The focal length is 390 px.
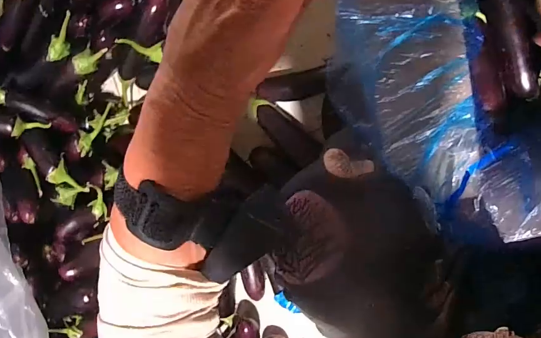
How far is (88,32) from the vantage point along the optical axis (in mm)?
620

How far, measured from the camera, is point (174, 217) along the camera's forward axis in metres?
0.199

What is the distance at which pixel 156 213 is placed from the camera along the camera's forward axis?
197 millimetres

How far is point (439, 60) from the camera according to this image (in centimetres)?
29.4

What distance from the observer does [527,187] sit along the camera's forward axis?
0.878 ft

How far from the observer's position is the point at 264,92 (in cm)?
63.7

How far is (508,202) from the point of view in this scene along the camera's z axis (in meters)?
0.251

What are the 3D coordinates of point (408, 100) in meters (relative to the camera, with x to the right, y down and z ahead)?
(0.116, -0.059, 0.309)

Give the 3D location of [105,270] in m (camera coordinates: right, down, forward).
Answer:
(-0.109, 0.063, 0.226)

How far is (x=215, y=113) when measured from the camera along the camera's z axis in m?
0.183

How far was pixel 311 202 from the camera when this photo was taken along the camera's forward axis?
224mm

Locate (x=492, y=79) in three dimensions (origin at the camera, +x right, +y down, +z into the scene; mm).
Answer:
(248, -105, 376)
